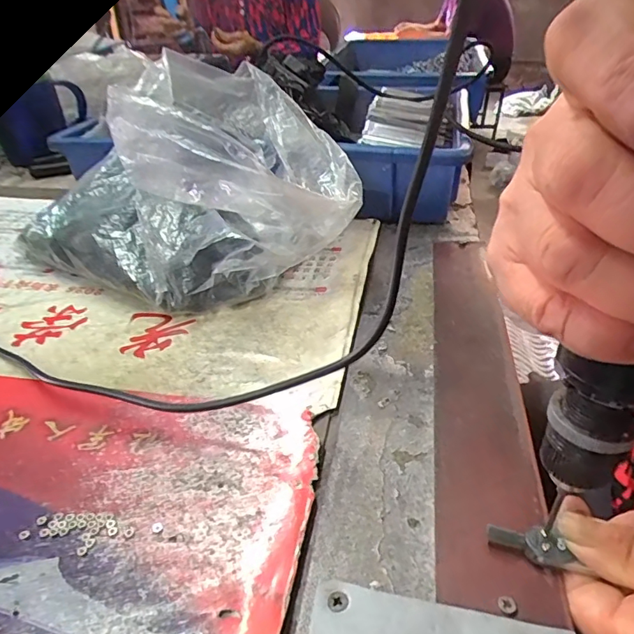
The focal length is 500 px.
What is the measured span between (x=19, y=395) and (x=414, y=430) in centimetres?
24.0

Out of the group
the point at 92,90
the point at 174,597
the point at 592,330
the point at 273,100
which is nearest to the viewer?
the point at 592,330

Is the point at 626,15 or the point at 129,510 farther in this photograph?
the point at 129,510

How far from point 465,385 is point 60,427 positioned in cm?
23.8

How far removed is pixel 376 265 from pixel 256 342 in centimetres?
13.6

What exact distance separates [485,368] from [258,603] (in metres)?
0.189

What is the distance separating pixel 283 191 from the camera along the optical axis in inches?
13.61

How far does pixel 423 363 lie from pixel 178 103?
1.092ft

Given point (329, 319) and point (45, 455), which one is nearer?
point (45, 455)

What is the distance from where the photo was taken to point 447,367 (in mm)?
316

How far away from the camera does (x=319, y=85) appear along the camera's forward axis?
0.681m

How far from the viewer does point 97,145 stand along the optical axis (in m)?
0.497

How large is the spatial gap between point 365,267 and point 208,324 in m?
0.139

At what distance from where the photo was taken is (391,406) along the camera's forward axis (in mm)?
291

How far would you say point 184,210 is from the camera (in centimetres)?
37.5

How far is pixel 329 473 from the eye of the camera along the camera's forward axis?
0.833 ft

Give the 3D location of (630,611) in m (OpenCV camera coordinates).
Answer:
(0.110, 0.104, 0.176)

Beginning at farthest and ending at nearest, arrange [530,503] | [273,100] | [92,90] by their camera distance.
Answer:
[92,90] → [273,100] → [530,503]

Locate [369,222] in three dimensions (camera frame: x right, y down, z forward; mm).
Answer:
(51, -92, 486)

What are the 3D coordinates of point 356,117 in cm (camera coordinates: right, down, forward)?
(5.3, -27.1, 67.9)

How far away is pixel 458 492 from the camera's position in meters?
0.239

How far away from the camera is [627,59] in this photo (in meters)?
0.110

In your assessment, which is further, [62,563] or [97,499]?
[97,499]
